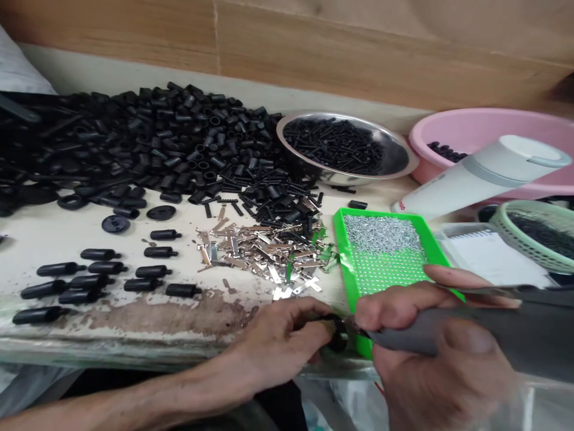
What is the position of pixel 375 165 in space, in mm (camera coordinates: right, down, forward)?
(195, -150, 444)

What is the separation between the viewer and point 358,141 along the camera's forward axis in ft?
1.450

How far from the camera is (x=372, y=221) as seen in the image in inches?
12.92

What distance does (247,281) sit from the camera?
0.243 metres

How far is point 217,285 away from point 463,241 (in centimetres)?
37.6

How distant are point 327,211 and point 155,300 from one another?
30.3 centimetres

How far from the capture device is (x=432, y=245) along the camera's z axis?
12.35 inches

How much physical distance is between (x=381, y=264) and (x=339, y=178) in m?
0.210

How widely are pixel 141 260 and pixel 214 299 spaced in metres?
0.120

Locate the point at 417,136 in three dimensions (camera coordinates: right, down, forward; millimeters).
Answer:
(256, -208, 400)

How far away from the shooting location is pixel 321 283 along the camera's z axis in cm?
26.4

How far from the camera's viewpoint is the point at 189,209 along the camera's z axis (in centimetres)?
29.2

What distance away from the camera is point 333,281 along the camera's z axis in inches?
10.68

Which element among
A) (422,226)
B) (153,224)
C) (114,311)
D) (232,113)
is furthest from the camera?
(232,113)

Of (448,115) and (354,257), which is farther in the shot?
(448,115)

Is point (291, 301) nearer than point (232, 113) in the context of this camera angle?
Yes

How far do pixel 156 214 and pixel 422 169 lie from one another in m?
0.509

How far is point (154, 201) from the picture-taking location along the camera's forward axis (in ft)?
0.940

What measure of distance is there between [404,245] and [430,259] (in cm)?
4.3

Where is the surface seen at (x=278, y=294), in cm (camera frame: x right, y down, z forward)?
(-1.3, 13.5, 24.2)

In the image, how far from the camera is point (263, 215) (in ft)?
1.007

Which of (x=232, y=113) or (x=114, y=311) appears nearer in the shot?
(x=114, y=311)

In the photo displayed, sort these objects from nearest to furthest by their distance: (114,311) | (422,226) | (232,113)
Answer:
(114,311), (422,226), (232,113)
